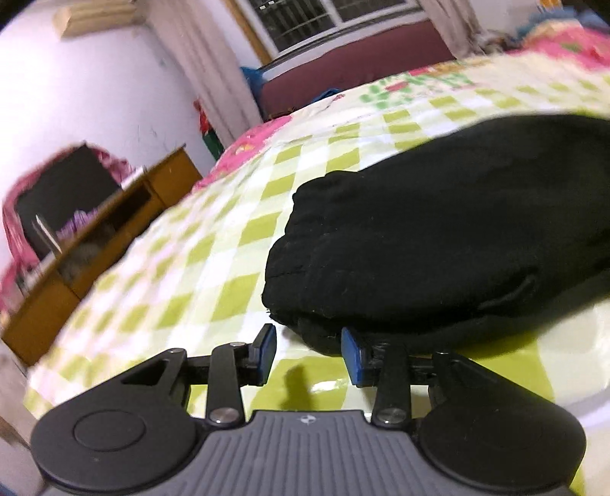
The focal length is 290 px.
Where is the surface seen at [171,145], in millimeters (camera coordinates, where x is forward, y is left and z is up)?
(1886, 1048, 900)

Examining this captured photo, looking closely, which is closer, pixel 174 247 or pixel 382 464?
pixel 382 464

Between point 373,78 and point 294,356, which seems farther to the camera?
point 373,78

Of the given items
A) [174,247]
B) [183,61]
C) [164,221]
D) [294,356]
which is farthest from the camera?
[183,61]

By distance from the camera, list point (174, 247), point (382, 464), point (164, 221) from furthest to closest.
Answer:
point (164, 221), point (174, 247), point (382, 464)

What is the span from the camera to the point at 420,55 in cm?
151.7

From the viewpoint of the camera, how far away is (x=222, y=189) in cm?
63.0

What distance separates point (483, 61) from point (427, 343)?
3.714 feet

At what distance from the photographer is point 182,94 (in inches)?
78.32

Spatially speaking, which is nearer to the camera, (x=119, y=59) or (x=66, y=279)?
(x=66, y=279)

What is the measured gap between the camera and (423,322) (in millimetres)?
128

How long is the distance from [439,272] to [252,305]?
17.7cm

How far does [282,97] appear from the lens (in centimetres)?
196.0

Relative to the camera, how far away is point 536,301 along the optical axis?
106mm

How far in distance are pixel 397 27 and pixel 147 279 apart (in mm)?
2239

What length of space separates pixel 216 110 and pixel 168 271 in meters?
2.099

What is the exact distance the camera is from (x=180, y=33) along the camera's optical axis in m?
1.653

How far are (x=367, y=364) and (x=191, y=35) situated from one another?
8.861 ft

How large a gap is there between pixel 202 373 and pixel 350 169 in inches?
13.32

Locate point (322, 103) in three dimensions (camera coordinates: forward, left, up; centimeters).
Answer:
(105.5, -6.2, 66.1)

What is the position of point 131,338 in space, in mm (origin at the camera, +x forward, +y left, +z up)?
(313, 232, -100)

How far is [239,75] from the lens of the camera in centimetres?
189.0

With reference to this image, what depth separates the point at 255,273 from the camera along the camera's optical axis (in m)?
0.292
